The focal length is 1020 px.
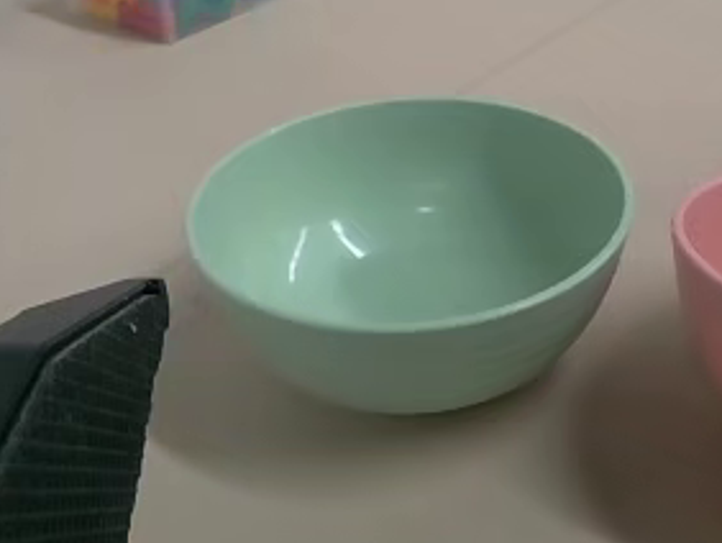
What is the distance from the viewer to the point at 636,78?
48.2 centimetres

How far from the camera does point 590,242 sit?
305 mm

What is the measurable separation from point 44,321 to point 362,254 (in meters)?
0.275

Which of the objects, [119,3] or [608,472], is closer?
[608,472]

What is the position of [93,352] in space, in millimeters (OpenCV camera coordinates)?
(-22, 7, 84)

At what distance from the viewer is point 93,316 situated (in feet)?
0.291

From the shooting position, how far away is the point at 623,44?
520mm

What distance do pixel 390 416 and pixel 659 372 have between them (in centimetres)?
8.1

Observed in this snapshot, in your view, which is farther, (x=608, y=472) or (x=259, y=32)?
(x=259, y=32)

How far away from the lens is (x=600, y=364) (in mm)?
306

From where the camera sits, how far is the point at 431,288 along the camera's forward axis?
0.345 m

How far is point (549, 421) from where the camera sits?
289mm

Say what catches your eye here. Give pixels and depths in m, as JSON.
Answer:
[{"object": "green bowl", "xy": [408, 244], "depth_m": 0.360}]

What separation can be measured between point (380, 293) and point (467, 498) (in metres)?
0.095

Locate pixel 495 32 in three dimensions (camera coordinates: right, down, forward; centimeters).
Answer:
(7.4, -13.2, 55.0)

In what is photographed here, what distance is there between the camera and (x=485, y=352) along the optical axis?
0.866ft
